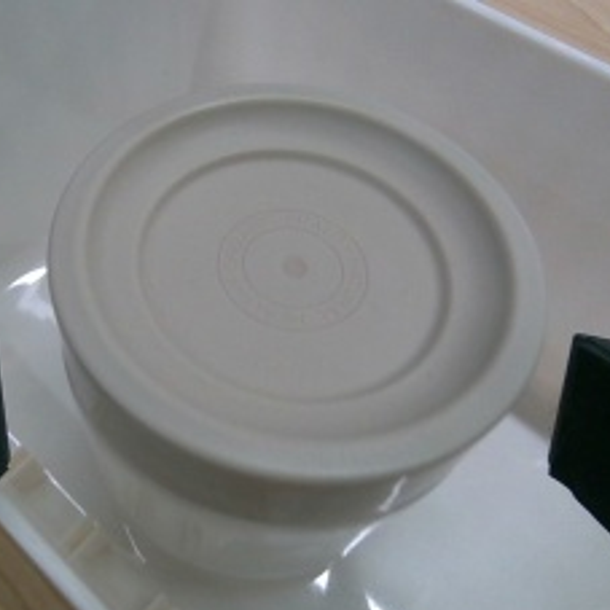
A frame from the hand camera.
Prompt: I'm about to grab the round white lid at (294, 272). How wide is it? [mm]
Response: 75 mm

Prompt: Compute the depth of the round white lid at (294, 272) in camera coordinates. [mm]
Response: 96 mm

